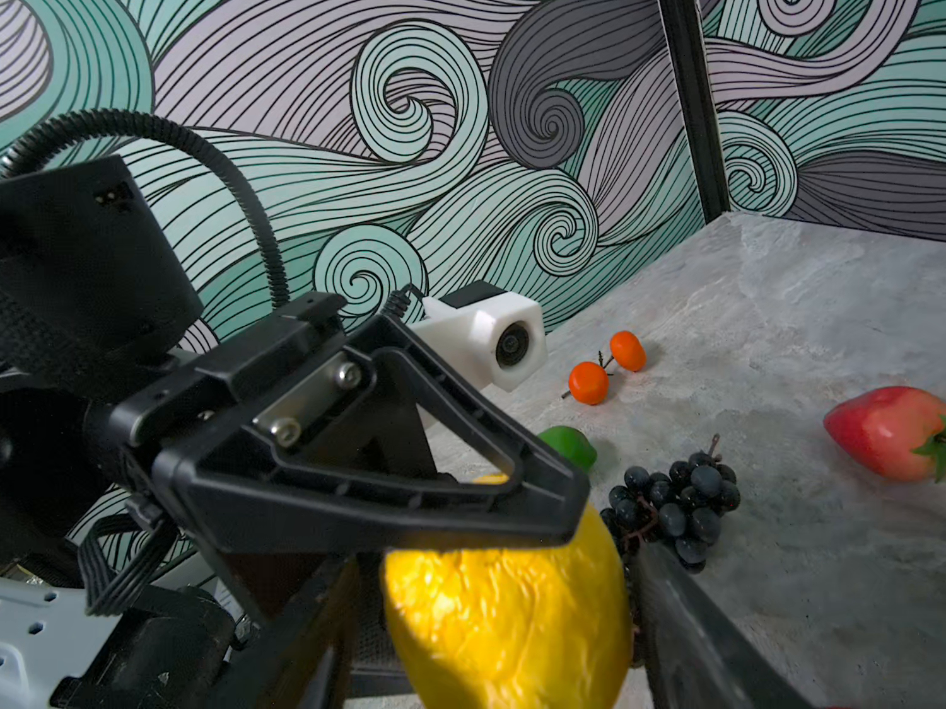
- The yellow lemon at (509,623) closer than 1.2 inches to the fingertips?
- yes
